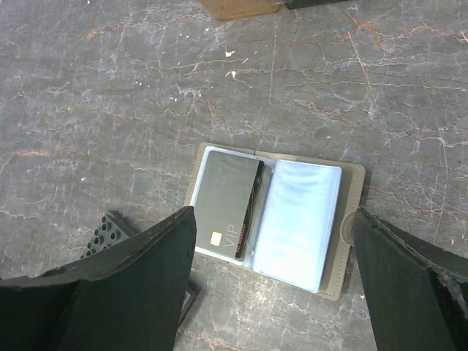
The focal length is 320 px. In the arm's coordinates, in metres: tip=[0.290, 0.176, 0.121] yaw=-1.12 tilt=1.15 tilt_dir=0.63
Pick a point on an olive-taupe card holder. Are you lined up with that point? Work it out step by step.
Olive-taupe card holder: at (352, 171)
Spot straight below the gripper: (321, 225)
Error right in the image ≈ 0.022 m
Error up in the image ≈ 0.044 m
Image right, in the arm's axes = (cos(yaw), sin(yaw)) = (cos(-1.12), sin(-1.12)) = (0.436, -0.900)
Image up, in the arm's axes = (-sin(yaw), cos(yaw)) = (0.900, 0.436)
Move = error right · image right + error up · image up = 0.022 · (0.436, -0.900) + 0.044 · (0.900, 0.436) = (0.049, -0.001) m
Goal = tip + move = (0.290, 0.176) + (0.049, -0.001) = (0.339, 0.175) m
Distance to move = √(0.049² + (-0.001)²) = 0.049 m
Lined up (within 0.02 m)? 0.049 ≥ 0.02, so no
